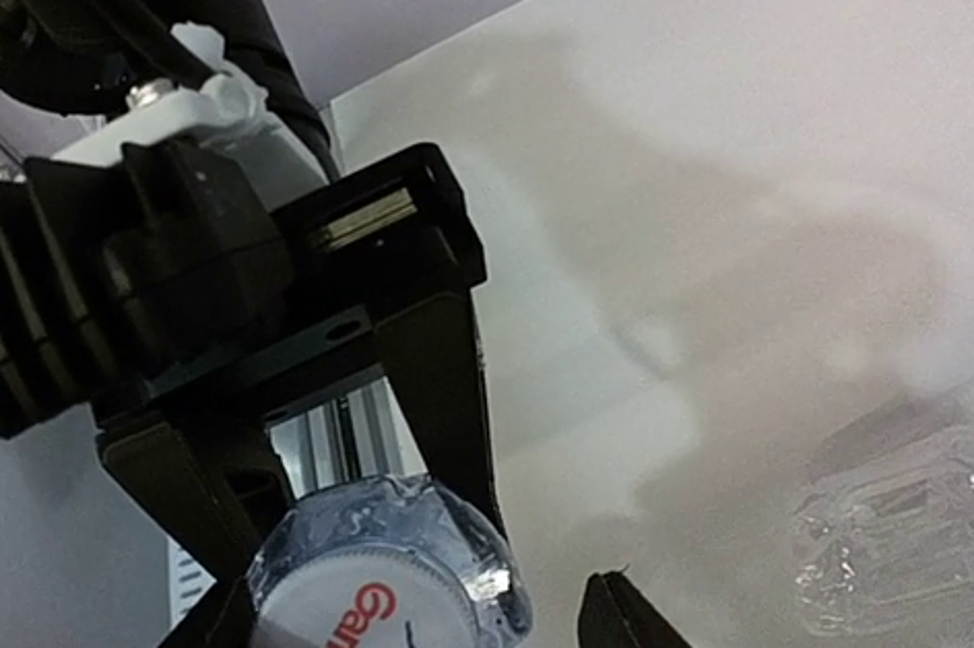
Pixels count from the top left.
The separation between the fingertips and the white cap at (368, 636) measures 0.6 inches.
